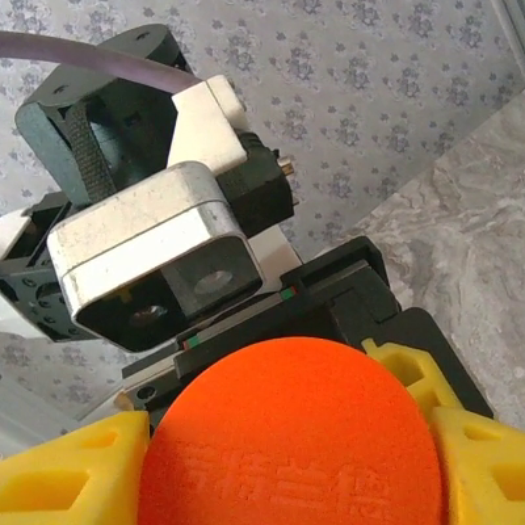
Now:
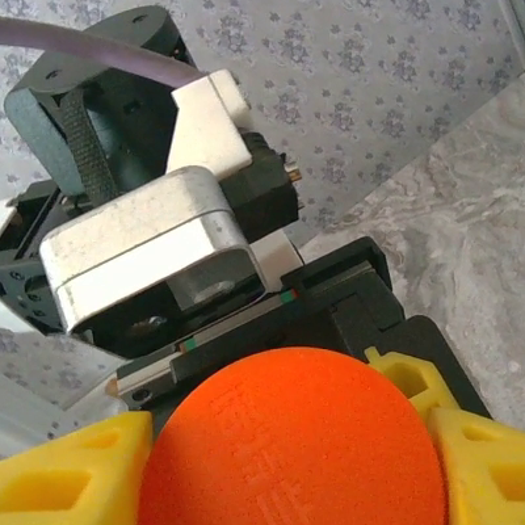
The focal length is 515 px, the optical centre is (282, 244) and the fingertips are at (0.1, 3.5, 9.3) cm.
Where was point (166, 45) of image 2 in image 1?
[167, 57]
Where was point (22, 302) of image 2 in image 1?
[34, 308]
